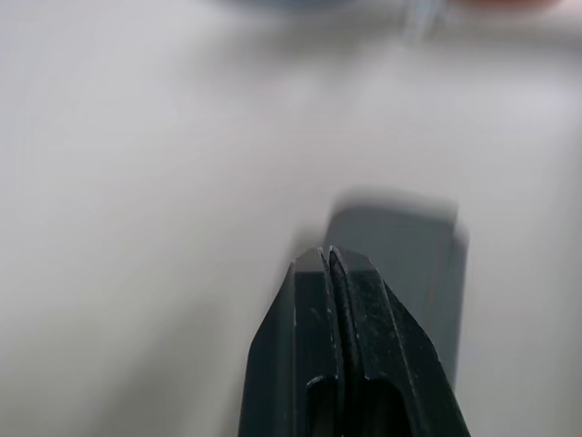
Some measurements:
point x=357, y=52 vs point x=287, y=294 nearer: point x=287, y=294
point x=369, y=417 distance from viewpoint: 59mm
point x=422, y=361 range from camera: 60mm
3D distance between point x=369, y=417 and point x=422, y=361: 12mm
